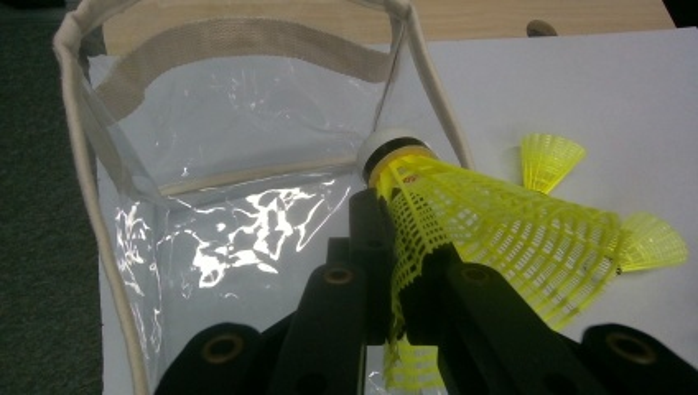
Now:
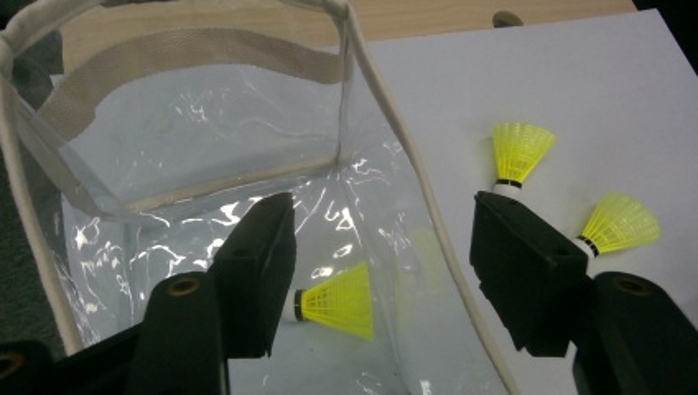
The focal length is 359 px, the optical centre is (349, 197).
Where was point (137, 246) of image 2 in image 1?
[165, 228]
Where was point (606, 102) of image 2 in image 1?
[637, 120]
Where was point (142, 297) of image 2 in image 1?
[167, 279]
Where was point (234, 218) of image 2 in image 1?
[261, 208]
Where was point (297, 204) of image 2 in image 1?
[321, 201]
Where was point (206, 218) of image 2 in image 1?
[229, 207]
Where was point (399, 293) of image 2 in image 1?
hidden
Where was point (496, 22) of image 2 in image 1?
[530, 31]
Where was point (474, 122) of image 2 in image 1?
[503, 131]
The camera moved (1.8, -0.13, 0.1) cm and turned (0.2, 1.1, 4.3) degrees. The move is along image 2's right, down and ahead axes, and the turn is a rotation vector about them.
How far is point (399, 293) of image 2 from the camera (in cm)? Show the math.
Same point in image 1: hidden, so can't triangulate
Estimated depth ≈ 34.1 cm
